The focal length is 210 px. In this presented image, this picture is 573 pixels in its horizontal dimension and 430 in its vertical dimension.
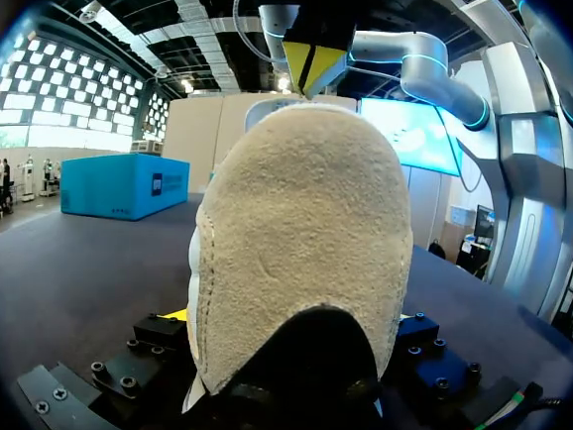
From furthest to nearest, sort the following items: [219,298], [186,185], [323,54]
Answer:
1. [186,185]
2. [323,54]
3. [219,298]

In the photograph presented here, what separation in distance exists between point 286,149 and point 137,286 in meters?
0.19

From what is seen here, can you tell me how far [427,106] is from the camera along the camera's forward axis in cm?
141.3

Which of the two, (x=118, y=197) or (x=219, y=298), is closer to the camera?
(x=219, y=298)

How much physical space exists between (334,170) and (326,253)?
25 mm

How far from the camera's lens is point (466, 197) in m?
2.05

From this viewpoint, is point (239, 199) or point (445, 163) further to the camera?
point (445, 163)

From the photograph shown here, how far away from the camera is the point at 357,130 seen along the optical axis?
0.204ft

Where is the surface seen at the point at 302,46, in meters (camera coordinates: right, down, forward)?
(0.011, -0.113, 0.105)

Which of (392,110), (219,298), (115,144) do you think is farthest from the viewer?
(115,144)

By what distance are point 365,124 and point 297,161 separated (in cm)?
2.8

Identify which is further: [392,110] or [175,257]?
[392,110]

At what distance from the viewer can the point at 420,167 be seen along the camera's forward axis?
1.58m

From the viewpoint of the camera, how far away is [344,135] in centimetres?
6.1

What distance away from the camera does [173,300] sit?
14.8 cm

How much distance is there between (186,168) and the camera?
0.66 metres

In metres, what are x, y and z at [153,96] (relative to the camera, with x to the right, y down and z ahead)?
(-4.117, -3.745, 4.770)

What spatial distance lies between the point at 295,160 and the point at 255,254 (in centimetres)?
3.0

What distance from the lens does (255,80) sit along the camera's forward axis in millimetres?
5137

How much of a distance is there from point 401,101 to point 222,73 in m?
4.78

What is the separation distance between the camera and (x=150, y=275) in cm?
17.7

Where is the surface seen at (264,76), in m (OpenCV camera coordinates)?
(-0.638, -3.973, 5.047)
